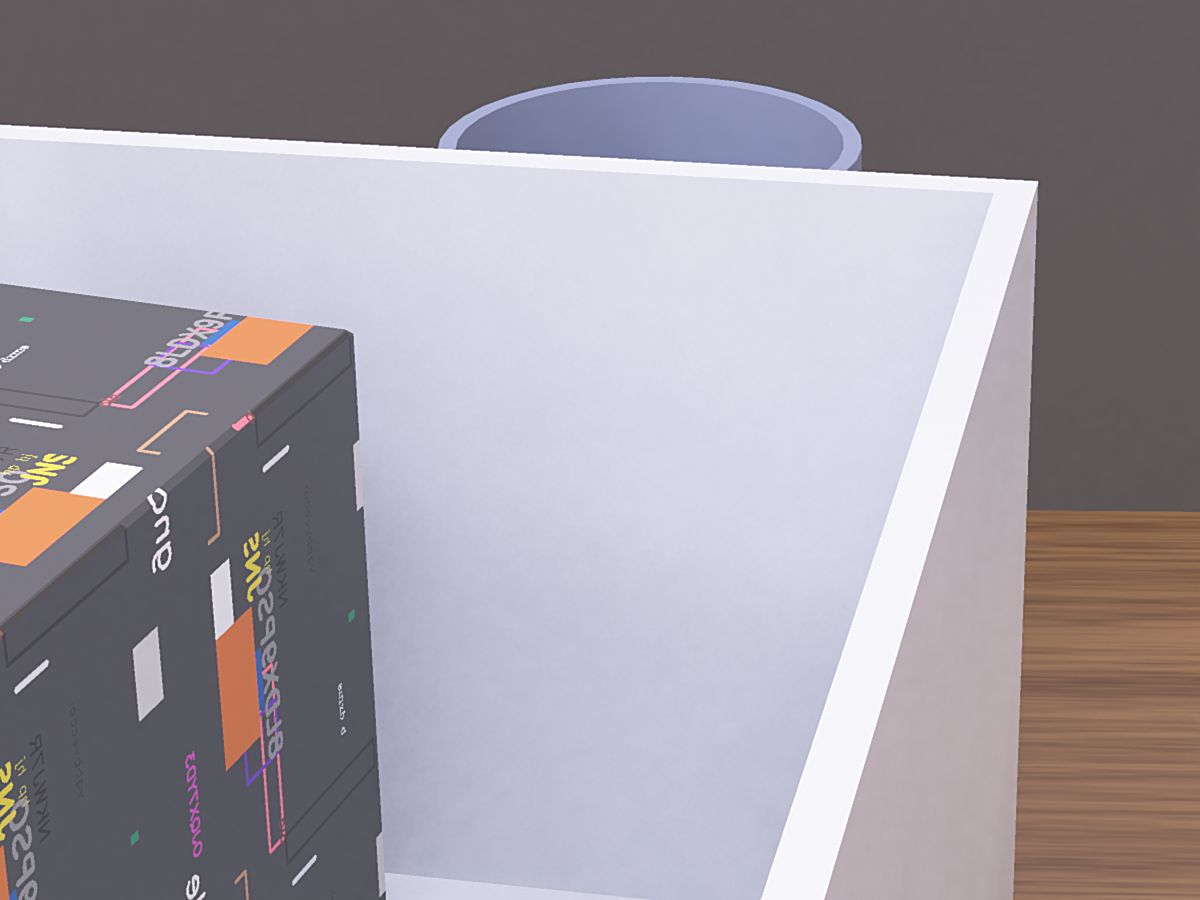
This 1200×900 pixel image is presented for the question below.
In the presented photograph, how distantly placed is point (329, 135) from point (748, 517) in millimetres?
303

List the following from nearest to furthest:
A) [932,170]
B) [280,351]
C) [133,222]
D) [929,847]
[929,847] → [280,351] → [133,222] → [932,170]

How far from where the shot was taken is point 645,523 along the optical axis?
0.48 metres

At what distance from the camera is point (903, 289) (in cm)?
45.4

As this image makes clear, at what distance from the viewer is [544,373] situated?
0.47 m

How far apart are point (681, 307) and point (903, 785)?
5.28 inches

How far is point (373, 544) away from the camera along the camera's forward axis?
0.49m

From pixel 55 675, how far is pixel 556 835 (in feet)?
0.47

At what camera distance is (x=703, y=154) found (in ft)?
1.96

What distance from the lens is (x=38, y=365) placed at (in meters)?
0.43

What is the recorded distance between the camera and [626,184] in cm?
45.7

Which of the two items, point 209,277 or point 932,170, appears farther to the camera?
point 932,170

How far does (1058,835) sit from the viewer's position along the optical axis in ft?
1.72

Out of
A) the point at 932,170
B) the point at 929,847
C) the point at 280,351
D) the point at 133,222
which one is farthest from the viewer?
the point at 932,170

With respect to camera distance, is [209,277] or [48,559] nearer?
[48,559]

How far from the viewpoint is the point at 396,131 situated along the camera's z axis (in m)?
0.75

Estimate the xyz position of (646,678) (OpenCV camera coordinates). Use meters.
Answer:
(0.007, 0.034, 0.489)

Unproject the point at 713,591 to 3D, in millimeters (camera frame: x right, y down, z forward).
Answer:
(16, 20, 480)

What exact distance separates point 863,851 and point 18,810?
4.19 inches

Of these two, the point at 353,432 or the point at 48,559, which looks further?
the point at 353,432

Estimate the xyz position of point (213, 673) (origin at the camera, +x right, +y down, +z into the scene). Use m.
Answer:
(-0.048, 0.028, 0.412)

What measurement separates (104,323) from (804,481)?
101mm

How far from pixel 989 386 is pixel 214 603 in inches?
3.88
